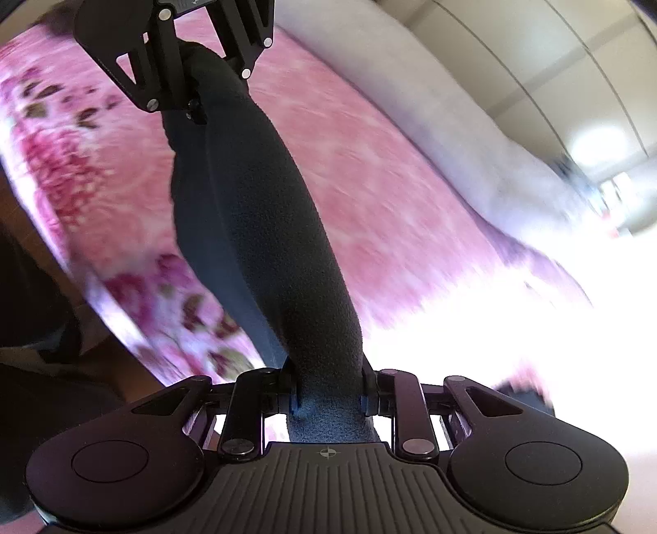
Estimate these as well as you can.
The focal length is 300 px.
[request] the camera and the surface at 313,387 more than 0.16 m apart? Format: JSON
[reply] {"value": false}
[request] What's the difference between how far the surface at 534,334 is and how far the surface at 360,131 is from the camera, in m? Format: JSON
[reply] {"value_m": 0.132}
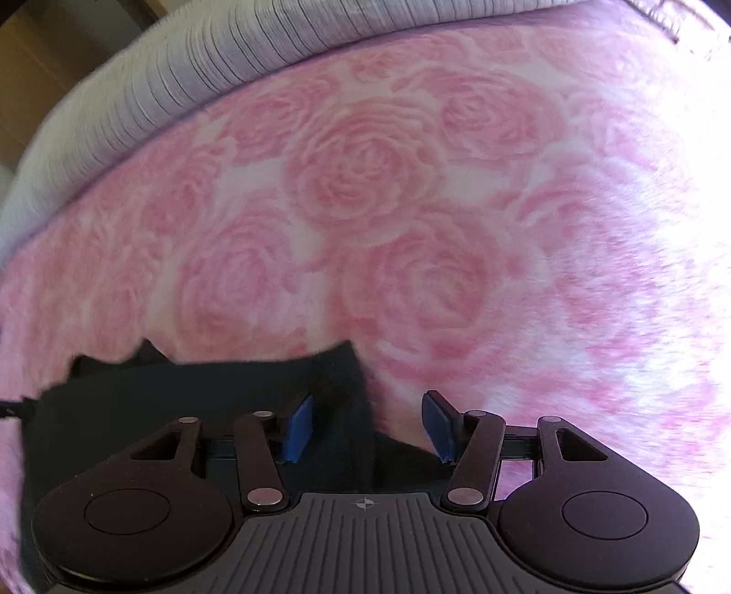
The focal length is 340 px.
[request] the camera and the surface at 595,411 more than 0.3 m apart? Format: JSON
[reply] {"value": false}
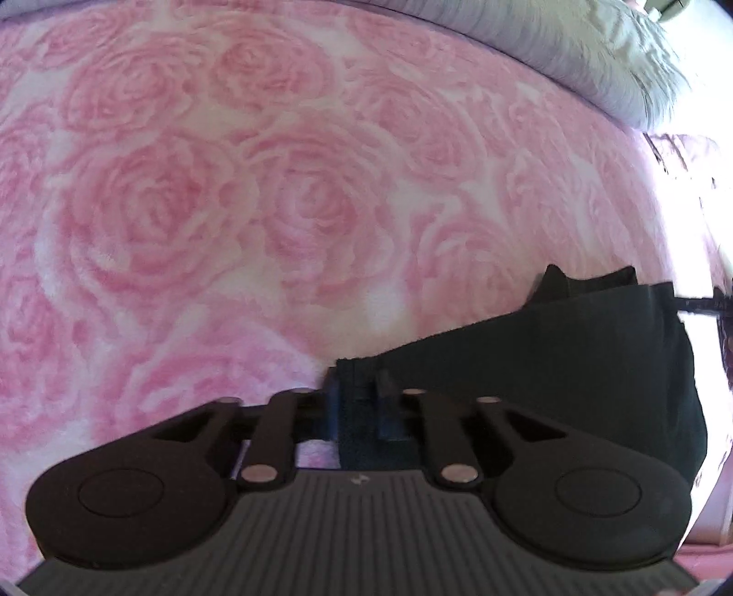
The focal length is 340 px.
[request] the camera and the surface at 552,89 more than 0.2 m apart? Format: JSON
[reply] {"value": true}
